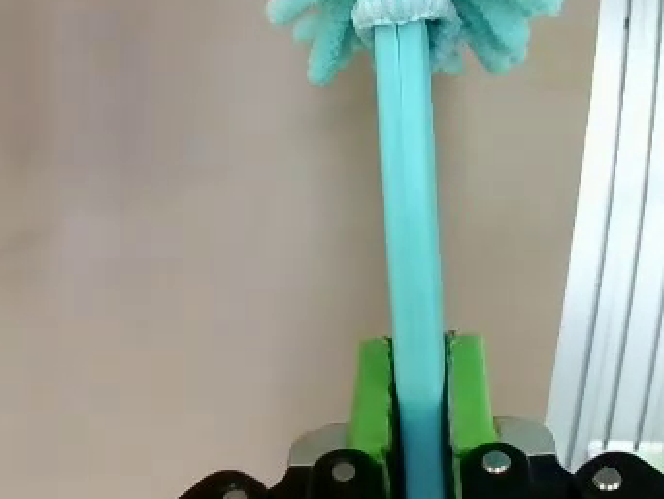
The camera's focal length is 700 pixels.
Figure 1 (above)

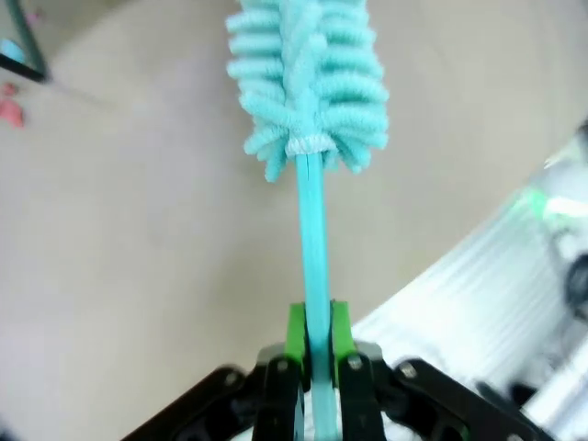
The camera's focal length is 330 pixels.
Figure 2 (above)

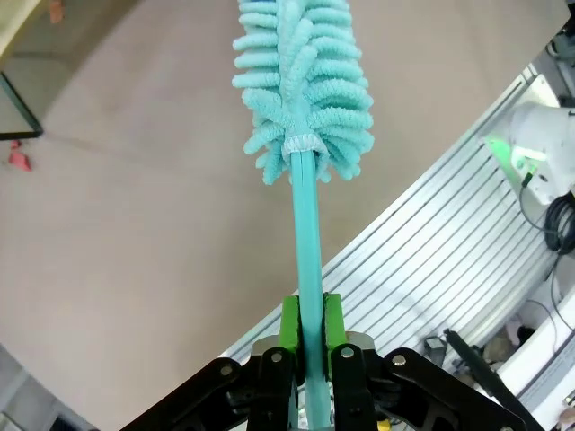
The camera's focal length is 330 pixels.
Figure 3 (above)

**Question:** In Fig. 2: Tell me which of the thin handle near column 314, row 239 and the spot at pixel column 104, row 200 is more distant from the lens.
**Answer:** spot at pixel column 104, row 200

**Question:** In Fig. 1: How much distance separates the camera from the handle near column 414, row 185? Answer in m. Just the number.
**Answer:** 0.123

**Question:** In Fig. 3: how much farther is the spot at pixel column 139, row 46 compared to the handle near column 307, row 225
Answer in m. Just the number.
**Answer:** 0.198

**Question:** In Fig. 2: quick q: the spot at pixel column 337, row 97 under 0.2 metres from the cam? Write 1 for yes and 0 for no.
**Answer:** 1

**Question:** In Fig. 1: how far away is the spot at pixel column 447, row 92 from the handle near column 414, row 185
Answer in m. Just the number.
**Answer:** 0.286

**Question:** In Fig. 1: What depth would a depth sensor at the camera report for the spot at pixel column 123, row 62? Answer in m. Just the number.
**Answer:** 0.393

